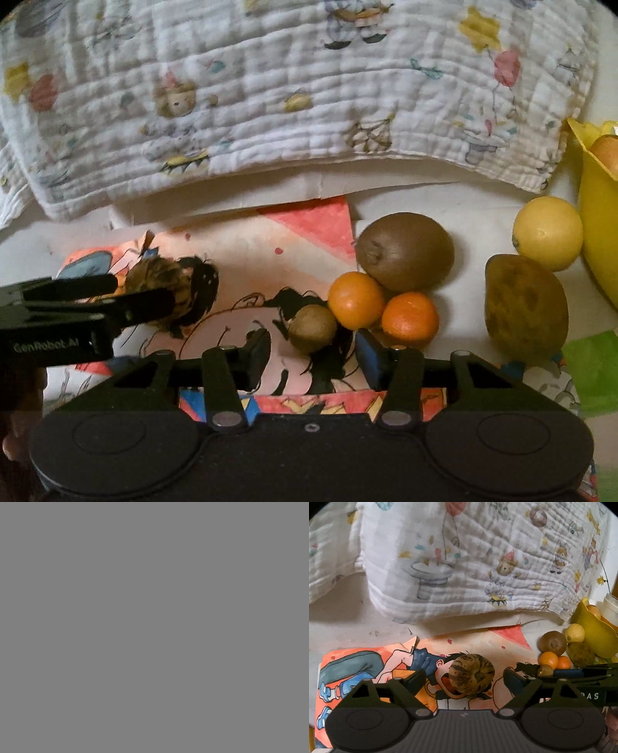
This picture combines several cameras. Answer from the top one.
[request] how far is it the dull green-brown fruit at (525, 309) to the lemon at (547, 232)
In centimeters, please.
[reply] ~8.0 cm.
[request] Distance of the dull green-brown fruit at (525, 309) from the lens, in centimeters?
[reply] ~11.3 cm.
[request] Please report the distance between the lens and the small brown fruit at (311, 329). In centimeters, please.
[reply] ~15.7 cm.
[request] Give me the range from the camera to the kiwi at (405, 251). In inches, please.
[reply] ~6.2 in.
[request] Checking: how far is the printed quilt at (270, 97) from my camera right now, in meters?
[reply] ~0.154 m.
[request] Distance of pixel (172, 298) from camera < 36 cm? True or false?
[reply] True.
